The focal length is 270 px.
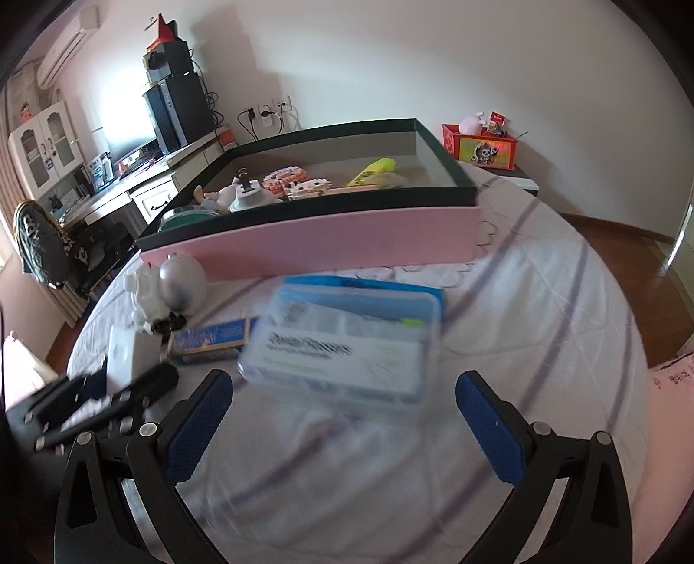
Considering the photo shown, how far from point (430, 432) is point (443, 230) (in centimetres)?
12.0

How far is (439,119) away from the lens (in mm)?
1024

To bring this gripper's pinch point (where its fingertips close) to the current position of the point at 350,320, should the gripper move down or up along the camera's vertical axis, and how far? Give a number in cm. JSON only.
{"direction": "up", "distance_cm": 2.5}

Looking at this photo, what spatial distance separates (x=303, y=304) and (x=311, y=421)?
5.9cm

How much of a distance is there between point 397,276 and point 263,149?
0.29m

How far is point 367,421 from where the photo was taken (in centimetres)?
11.6

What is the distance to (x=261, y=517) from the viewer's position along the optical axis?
87mm

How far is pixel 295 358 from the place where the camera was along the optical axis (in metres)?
0.11

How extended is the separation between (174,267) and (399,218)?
0.534ft

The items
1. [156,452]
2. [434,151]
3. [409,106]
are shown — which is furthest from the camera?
[409,106]

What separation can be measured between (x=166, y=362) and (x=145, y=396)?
0.164ft

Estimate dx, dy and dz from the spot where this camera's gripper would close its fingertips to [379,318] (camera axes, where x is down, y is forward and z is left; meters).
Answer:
(-0.026, -0.004, -0.016)

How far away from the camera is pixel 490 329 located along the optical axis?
0.14 m

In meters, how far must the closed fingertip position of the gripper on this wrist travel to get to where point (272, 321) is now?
0.04

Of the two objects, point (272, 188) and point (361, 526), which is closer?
point (361, 526)

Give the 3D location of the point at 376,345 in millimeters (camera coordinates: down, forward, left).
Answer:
(21, 112, -14)

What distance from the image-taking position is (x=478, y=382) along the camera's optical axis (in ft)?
0.30

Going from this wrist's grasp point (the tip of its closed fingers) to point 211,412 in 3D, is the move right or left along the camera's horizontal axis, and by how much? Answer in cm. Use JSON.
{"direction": "left", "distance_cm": 5.0}

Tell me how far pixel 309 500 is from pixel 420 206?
0.17 m

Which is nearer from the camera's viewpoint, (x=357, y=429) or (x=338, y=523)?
(x=338, y=523)

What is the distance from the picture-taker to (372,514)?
3.34 inches

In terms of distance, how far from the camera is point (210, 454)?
0.11m

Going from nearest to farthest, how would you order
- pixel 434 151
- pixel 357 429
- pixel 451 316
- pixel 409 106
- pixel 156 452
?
pixel 156 452 → pixel 357 429 → pixel 451 316 → pixel 434 151 → pixel 409 106

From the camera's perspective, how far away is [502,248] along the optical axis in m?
0.18

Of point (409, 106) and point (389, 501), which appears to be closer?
point (389, 501)

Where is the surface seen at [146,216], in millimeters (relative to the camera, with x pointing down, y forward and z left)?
(-371, 953, 906)

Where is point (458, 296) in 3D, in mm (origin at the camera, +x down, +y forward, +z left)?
(0, 156, -73)
